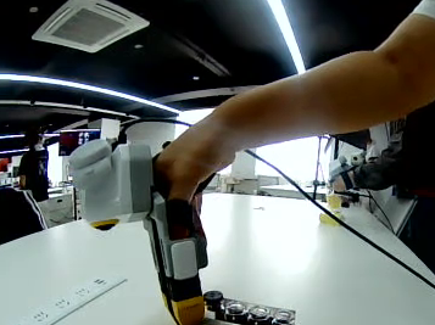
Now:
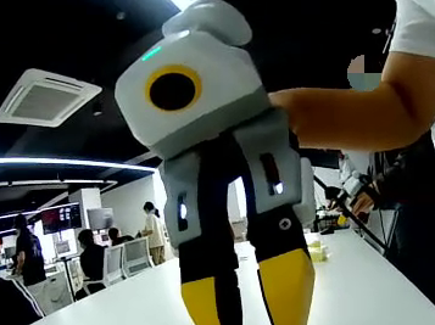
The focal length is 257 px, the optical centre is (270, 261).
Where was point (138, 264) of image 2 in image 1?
hidden
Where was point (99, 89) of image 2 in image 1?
[146, 23]
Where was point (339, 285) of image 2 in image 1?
[356, 246]
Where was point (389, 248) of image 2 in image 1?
[399, 234]
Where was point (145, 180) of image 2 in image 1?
[167, 121]
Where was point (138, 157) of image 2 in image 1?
[166, 97]
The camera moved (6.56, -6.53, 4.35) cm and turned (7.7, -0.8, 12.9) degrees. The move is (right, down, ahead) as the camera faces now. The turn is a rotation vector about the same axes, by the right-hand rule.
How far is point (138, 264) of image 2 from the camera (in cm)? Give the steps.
Same point in image 1: hidden, so can't triangulate
Depth ≈ 321.2 cm
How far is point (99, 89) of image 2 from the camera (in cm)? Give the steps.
Same point in image 1: (146, 23)
Lens distortion: too large to triangulate
Depth ≈ 174.3 cm
